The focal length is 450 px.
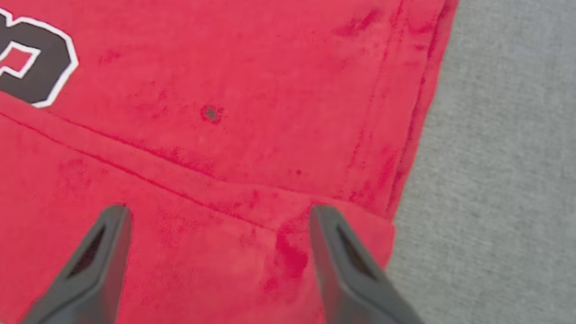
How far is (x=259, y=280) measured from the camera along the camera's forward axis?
0.16 meters

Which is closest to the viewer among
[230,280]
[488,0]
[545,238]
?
[230,280]

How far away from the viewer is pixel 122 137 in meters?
0.18

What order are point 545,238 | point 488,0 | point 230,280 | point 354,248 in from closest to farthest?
1. point 354,248
2. point 230,280
3. point 545,238
4. point 488,0

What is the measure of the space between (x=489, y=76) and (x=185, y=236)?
5.89 inches

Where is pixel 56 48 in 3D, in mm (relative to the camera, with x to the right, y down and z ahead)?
(-104, -52, 193)

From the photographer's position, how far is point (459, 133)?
200mm

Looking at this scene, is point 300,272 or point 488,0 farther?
point 488,0

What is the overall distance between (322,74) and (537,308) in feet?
0.40

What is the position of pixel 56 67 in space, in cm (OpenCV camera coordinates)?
(-10.2, -4.2, 18.9)

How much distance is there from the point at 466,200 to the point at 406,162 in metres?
0.03

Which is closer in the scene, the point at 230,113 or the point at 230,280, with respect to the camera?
the point at 230,280

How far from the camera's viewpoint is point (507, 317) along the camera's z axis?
17.0 centimetres

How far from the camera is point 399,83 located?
202 millimetres

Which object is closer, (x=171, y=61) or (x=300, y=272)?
(x=300, y=272)

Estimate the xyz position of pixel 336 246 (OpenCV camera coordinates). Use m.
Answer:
(0.010, 0.017, 0.095)

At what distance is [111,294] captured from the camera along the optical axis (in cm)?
8.2

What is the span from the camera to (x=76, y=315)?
0.07 metres

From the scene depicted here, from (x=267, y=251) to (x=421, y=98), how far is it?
95mm

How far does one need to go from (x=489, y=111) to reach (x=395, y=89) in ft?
0.14

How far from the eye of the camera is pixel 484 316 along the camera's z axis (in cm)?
16.9

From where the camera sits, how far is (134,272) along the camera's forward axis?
158 mm
